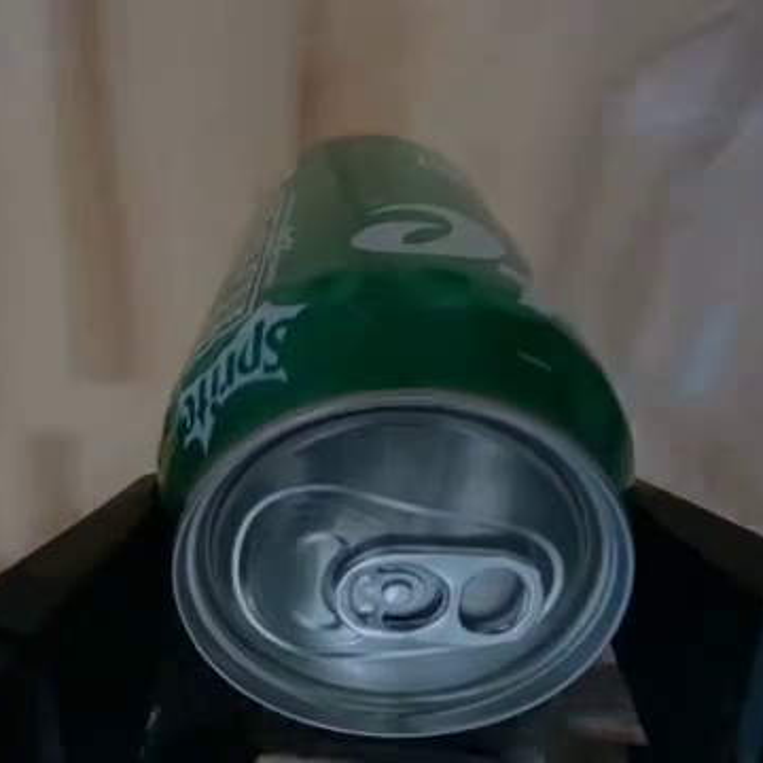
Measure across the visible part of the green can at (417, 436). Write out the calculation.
Physical span ≈ 6.0 cm
Edges: (161, 441), (627, 432)
Apparent span = √((627 − 161)² + (441 − 432)²) = 466 px
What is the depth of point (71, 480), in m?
0.324
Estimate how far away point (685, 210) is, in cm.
25.6
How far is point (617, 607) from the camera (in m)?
0.087
